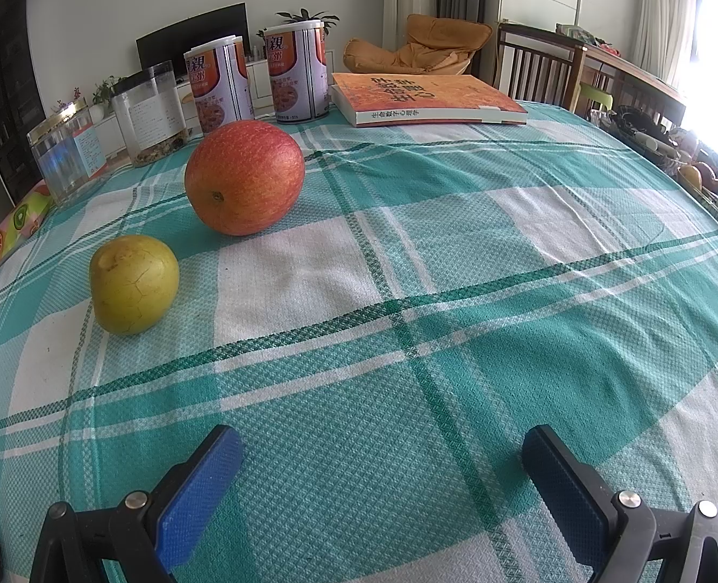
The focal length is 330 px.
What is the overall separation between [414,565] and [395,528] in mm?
15

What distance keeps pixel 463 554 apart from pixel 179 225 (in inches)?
9.59

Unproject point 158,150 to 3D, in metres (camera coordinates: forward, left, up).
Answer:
(0.318, 0.238, 0.175)

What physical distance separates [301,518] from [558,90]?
206.4 cm

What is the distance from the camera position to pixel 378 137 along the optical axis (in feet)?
0.923

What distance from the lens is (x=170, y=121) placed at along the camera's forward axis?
308 mm

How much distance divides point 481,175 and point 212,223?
187 millimetres

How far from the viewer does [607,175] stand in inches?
9.86

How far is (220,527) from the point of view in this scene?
0.276 feet

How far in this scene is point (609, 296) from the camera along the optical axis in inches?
5.64

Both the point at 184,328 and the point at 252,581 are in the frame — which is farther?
the point at 184,328

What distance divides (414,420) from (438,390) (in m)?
0.015

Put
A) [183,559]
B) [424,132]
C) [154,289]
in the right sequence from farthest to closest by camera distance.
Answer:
[424,132] → [154,289] → [183,559]

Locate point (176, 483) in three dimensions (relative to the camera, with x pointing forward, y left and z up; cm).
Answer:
(6.7, 5.0, -4.8)

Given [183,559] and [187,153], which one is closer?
[183,559]

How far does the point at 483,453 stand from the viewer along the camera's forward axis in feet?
0.323

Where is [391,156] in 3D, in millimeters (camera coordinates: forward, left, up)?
(249, -24, 109)

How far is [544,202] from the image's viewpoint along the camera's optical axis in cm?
20.3

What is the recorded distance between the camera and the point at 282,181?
16.6 centimetres

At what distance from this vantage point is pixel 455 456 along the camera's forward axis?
99 mm

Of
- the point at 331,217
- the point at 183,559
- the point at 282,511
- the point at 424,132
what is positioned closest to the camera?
the point at 183,559

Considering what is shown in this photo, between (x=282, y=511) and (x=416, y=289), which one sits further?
(x=416, y=289)

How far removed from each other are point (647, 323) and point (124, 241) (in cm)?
27.1
